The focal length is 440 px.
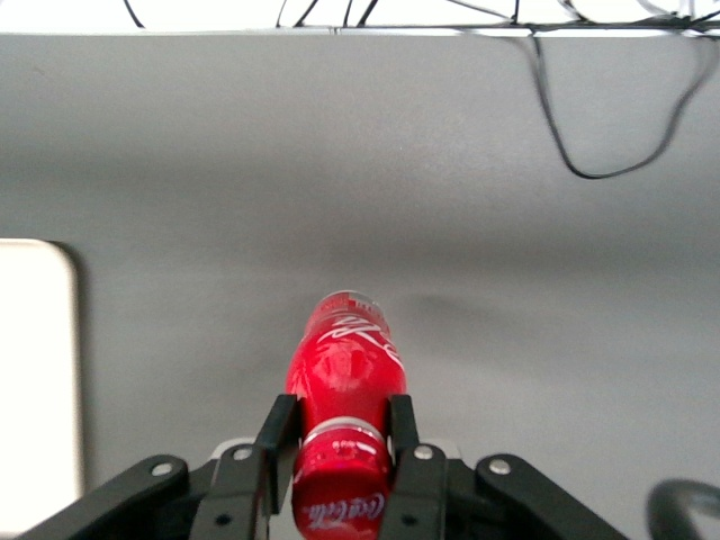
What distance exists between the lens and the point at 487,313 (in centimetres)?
37.4

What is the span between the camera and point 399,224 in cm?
37.0

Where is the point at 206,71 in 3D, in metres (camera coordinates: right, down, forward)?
(-0.134, -0.169, 0.364)

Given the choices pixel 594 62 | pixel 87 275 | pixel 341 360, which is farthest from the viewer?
pixel 87 275

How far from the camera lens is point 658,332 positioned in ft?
1.219

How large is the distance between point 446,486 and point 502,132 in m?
0.328

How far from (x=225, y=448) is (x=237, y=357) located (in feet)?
0.934

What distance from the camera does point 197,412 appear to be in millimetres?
386

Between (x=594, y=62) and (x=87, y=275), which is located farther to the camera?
(x=87, y=275)

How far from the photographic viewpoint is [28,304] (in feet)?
1.251

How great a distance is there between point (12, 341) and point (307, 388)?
378mm

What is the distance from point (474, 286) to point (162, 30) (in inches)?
13.45

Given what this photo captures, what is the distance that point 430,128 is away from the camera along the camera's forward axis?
36.3 centimetres

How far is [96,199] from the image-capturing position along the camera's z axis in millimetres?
374

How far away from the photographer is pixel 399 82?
36.1 centimetres

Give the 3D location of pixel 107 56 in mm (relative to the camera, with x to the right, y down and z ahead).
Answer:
(-219, -182, 365)

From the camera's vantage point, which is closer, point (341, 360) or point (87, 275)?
point (341, 360)
